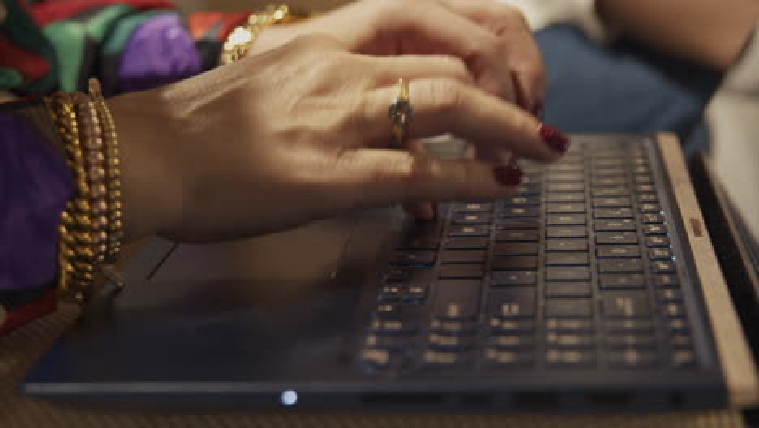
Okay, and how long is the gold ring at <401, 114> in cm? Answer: 2.3 cm
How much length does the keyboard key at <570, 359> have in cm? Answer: 1.3 cm
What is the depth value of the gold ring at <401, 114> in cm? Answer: 40.4 cm
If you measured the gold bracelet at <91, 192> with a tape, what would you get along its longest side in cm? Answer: 7.0 cm
